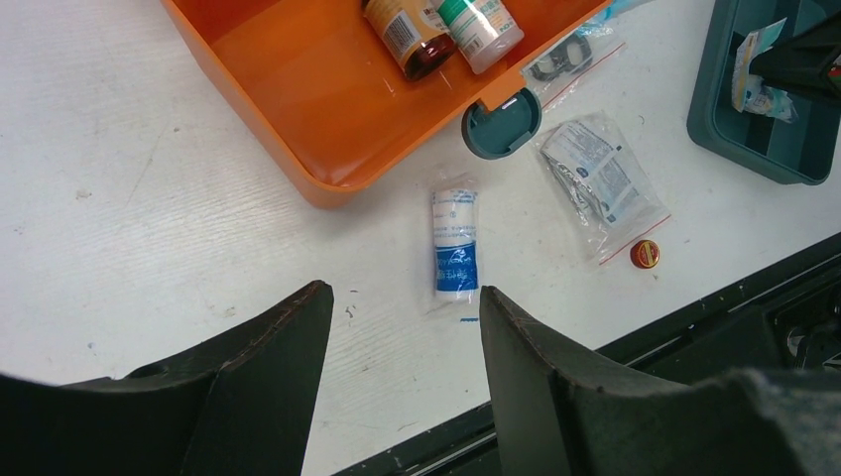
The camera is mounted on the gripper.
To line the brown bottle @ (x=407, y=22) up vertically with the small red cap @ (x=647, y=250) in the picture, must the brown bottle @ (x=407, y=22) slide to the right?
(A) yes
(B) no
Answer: (A) yes
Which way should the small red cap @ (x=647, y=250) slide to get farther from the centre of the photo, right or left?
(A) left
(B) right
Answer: (B) right
